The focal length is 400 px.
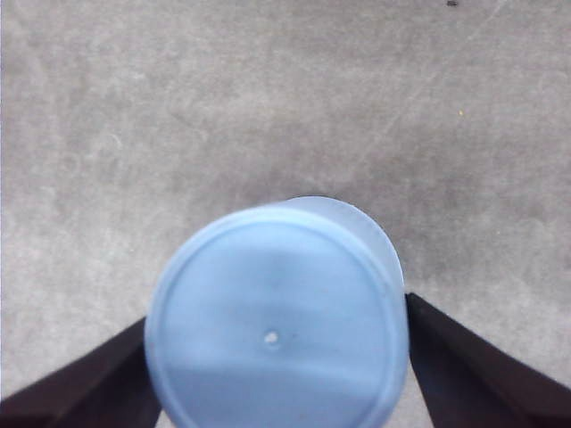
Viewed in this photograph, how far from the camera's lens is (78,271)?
8.15 inches

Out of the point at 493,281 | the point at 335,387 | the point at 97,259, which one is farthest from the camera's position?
the point at 97,259

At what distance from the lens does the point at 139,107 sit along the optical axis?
20.8 cm

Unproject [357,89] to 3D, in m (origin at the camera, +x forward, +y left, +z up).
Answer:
(0.194, -0.031, 0.059)

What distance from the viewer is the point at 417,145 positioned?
0.618 ft

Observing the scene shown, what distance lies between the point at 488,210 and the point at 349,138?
71mm

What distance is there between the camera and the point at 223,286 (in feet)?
0.279

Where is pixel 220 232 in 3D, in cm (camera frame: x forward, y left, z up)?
(8.6, 1.5, -0.4)

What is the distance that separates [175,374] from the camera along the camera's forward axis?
0.086 m

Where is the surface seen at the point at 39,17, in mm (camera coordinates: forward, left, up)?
(219, 138, 106)

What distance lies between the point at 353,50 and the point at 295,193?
75 millimetres

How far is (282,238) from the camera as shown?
0.084 meters

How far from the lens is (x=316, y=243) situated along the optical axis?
83mm

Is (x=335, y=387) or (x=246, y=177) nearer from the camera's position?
(x=335, y=387)

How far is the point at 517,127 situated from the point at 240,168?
0.423 ft

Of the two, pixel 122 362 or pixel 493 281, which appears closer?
pixel 122 362

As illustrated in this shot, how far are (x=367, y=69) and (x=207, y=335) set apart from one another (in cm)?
15.4

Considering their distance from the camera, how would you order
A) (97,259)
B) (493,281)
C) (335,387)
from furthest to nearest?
(97,259) → (493,281) → (335,387)

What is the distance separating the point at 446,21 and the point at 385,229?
102mm

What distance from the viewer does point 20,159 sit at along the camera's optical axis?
215 millimetres

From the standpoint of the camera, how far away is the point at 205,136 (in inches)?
7.97

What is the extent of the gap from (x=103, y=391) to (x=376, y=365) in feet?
0.178

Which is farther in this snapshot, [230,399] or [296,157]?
[296,157]
